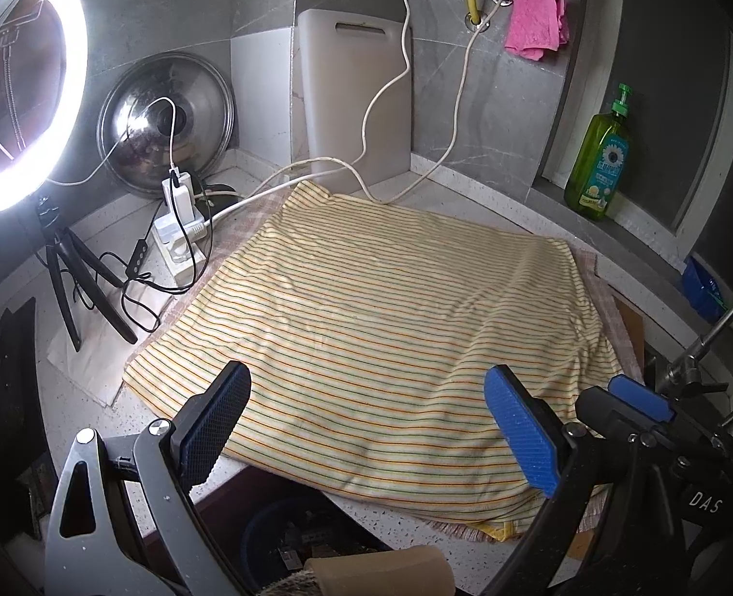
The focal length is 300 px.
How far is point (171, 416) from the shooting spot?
0.22m

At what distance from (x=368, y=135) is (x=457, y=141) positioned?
7.56 inches

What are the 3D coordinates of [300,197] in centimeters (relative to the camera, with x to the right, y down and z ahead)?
(-11.2, -16.9, 47.3)

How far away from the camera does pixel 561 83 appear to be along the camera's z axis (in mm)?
326

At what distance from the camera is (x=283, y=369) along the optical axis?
28.1 centimetres

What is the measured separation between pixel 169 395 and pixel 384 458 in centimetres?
21.2

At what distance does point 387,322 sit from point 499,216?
0.38m

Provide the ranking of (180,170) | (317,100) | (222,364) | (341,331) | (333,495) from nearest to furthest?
(333,495)
(222,364)
(341,331)
(317,100)
(180,170)

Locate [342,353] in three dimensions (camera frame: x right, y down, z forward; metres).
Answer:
(-0.025, 0.057, 0.301)

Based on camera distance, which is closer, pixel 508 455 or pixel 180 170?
pixel 508 455

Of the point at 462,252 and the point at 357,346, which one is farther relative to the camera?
the point at 462,252

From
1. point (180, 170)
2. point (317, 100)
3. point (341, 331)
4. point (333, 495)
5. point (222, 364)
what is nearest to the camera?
point (333, 495)

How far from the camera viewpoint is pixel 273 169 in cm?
51.1

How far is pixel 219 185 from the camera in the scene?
502 mm

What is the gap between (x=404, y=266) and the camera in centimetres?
40.2

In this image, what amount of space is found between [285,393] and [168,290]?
22.5 cm

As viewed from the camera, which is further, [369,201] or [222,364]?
[369,201]

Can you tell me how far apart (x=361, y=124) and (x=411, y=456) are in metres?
0.51

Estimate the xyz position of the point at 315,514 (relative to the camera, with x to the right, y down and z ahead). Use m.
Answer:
(-0.102, 0.441, 0.484)

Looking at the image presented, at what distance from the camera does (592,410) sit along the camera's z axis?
10.1 centimetres

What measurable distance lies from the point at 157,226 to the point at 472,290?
455 mm

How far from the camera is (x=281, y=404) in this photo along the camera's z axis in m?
0.25

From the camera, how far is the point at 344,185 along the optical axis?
52.1 centimetres
